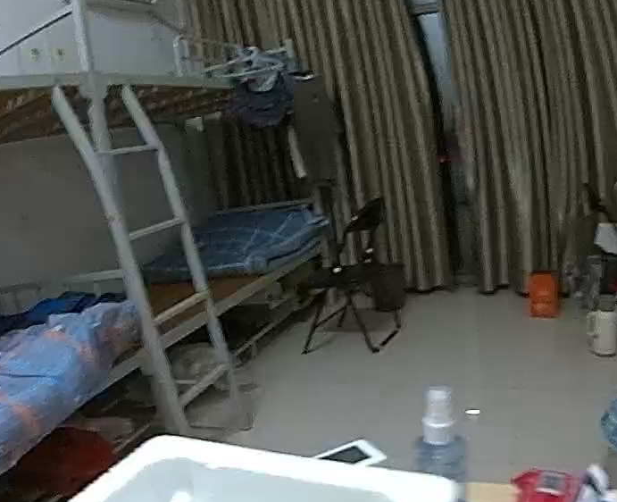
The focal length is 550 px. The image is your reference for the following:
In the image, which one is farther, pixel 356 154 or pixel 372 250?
pixel 356 154

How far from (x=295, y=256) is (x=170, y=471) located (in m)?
3.062

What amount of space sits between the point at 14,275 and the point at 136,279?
1.197 meters

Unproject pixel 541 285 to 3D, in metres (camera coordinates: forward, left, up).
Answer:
(2.975, -1.347, -0.145)

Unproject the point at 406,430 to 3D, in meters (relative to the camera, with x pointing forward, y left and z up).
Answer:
(1.974, -0.380, -0.665)

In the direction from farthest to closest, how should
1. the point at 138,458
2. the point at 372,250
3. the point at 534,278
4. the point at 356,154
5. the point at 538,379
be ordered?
the point at 356,154 → the point at 372,250 → the point at 534,278 → the point at 538,379 → the point at 138,458

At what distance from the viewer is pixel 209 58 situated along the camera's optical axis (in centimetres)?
392.5

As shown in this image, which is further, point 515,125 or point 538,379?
point 515,125

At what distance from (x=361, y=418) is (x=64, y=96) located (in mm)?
1677

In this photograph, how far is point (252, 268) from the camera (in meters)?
3.041

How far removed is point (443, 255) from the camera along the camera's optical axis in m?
3.618

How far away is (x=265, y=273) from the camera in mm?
3024

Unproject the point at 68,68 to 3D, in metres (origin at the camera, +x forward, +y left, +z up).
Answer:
(2.924, 1.371, 1.155)

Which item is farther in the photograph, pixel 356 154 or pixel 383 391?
pixel 356 154

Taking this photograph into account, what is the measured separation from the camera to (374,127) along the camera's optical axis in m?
3.599

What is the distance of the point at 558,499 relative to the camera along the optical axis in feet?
1.161

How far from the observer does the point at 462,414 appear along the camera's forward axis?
2022 millimetres

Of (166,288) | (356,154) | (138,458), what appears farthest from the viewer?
(356,154)

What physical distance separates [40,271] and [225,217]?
138.0 centimetres

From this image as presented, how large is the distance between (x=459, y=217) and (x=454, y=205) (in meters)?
0.085

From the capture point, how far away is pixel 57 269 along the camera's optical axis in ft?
9.006

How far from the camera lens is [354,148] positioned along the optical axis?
12.080ft

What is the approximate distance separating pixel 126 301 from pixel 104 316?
19.1 centimetres
